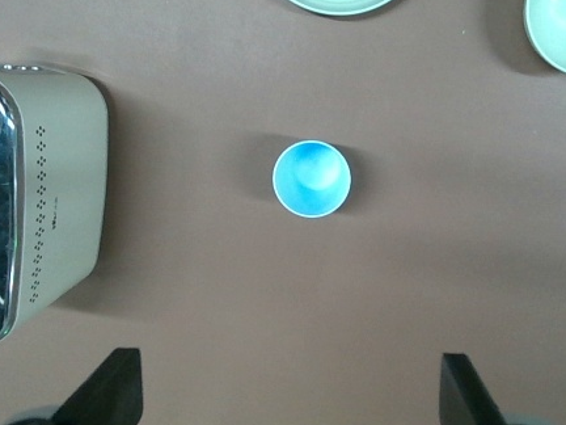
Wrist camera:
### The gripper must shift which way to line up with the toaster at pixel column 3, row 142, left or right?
left

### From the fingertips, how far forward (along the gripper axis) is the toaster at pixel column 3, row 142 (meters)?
0.25

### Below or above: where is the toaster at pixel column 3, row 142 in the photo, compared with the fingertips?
above

